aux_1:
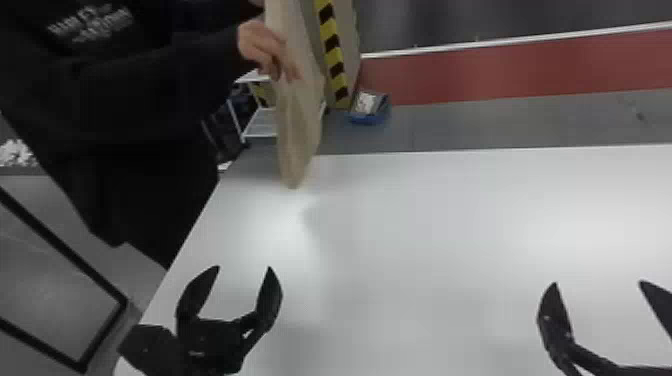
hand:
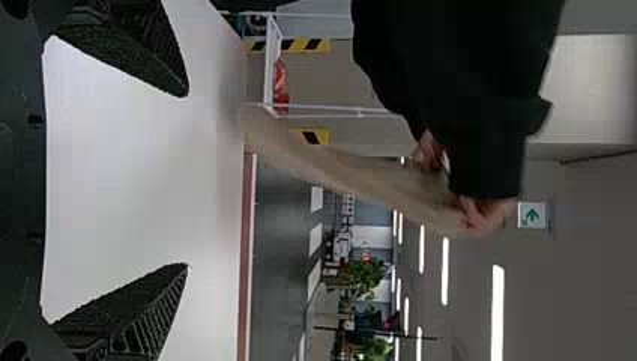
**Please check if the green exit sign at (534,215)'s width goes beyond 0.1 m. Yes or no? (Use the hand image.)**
Yes.

